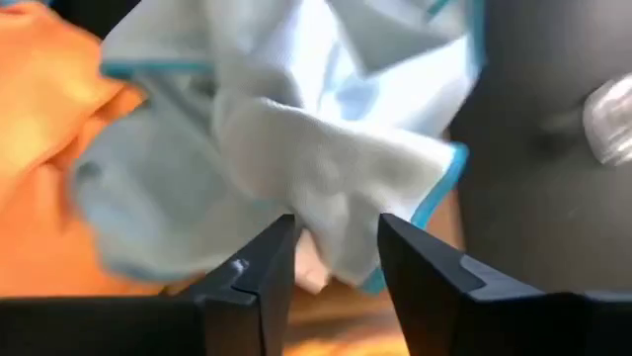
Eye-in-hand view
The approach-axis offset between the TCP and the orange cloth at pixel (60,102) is 155 mm.
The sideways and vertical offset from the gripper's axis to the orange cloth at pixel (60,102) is 207 mm left and 24 mm up.
